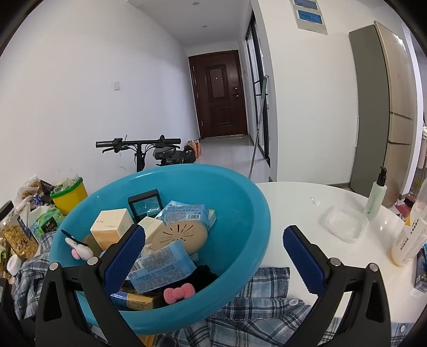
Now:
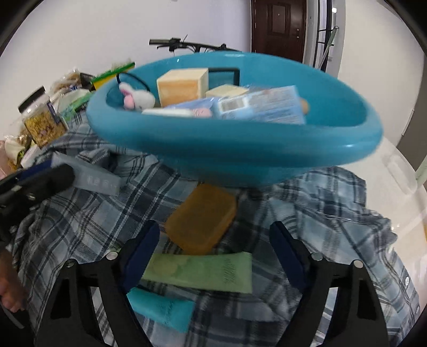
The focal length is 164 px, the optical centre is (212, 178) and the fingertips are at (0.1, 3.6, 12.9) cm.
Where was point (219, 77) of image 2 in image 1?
[144, 203]
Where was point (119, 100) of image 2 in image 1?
[68, 250]
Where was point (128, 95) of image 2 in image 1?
[73, 249]
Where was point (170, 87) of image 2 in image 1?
[101, 236]
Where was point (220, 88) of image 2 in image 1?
[143, 221]
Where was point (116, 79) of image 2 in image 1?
[62, 231]
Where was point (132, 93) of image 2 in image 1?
[75, 248]
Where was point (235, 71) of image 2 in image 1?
[155, 194]
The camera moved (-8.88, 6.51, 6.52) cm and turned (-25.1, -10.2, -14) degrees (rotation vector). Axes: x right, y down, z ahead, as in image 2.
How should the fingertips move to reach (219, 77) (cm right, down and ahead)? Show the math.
Same point in image 1: (144, 203)
Lens distortion: too large to triangulate
Depth ≈ 25.8 cm
Right of the camera ≈ 1.3 cm
Down from the camera ≈ -18.4 cm
From the fingertips = (right, down, depth) − fingertips = (1.3, -18.4, 25.8) − (0.1, 3.6, 12.9) = (1.2, -22.0, 12.9) cm
Would closing now pinch that exact spot? no
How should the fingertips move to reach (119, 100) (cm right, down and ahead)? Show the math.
Same point in image 1: (68, 250)
Lens distortion: too large to triangulate
Depth ≈ 15.2 cm
Right of the camera ≈ -10.8 cm
Down from the camera ≈ -9.1 cm
From the fingertips = (right, down, depth) − fingertips = (-10.8, -9.1, 15.2) − (0.1, 3.6, 12.9) = (-10.9, -12.7, 2.3) cm
Would closing now pinch that exact spot? no
